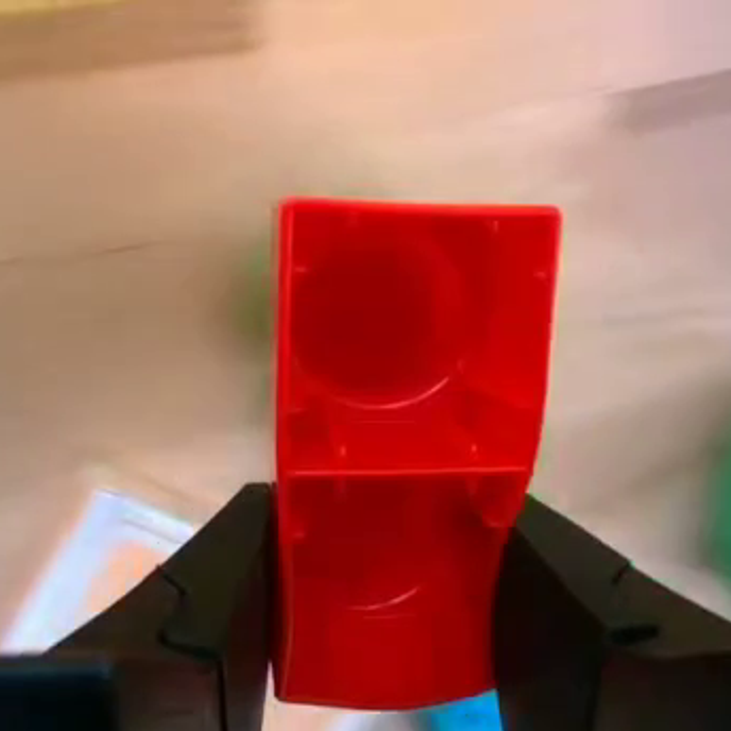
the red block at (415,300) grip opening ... 3.0 centimeters
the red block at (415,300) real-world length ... 6.2 centimeters
